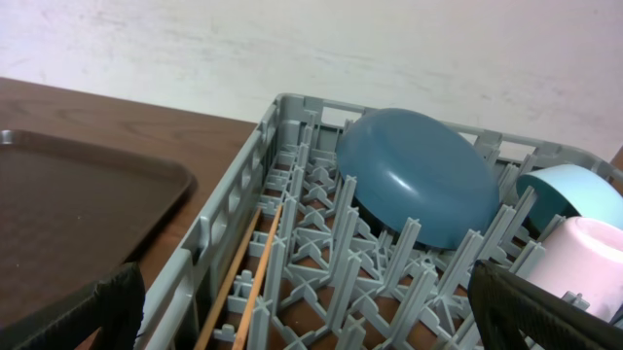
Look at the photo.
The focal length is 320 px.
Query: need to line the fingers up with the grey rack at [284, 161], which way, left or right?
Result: left
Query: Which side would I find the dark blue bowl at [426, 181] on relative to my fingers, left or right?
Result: right
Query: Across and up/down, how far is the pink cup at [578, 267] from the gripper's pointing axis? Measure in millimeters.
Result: 220 millimeters right, 105 millimeters down
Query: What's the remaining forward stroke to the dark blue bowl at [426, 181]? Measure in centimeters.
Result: approx. 20.7 centimeters
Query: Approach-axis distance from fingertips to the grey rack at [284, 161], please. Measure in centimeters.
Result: approx. 38.3 centimeters
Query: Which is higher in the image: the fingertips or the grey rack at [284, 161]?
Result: the grey rack at [284, 161]
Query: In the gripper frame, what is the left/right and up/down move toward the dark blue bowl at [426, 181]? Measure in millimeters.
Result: 115 millimeters right, 65 millimeters down
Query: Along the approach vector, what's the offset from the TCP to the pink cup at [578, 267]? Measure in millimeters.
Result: approx. 130 millimeters
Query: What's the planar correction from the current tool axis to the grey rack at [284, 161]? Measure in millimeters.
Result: 40 millimeters left, 117 millimeters down
